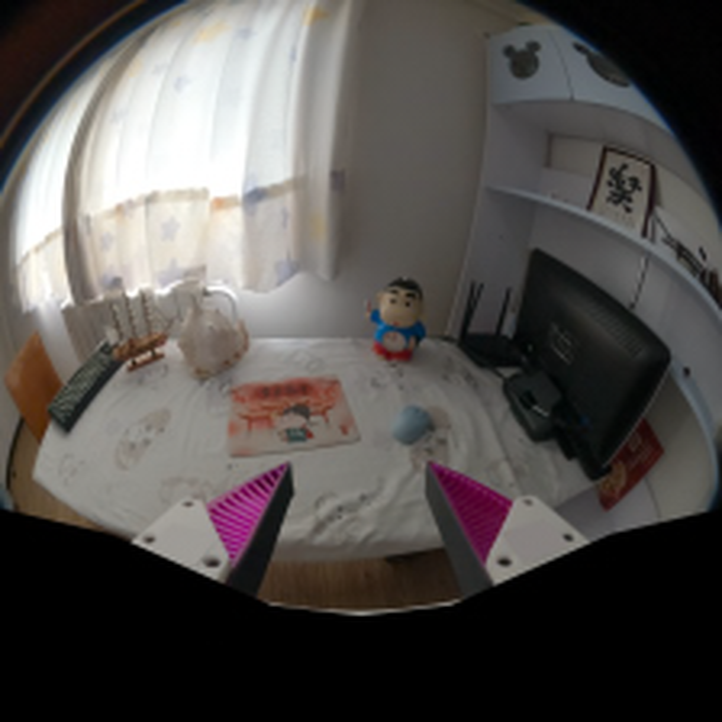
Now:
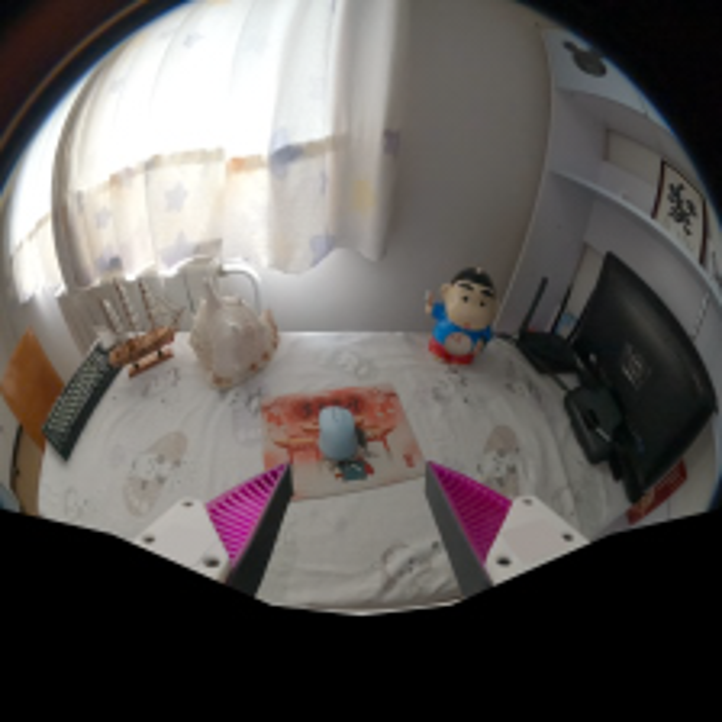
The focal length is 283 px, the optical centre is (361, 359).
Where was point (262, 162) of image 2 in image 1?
[237, 202]
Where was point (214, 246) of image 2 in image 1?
[200, 271]
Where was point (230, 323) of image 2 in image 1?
[208, 324]
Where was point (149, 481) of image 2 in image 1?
[137, 444]
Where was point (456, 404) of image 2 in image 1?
[391, 390]
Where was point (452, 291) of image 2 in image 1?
[385, 297]
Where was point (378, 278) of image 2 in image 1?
[337, 297]
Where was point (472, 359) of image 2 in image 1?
[410, 356]
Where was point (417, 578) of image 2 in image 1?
[346, 525]
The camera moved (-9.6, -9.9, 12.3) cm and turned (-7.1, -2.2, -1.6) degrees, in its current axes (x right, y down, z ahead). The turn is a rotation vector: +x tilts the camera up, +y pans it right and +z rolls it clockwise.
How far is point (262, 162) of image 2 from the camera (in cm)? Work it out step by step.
Same point in image 1: (237, 202)
Lens distortion: too large to triangulate
Depth ≈ 49.5 cm
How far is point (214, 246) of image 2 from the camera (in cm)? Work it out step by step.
Same point in image 1: (200, 271)
Lens distortion: too large to triangulate
Depth ≈ 68.6 cm
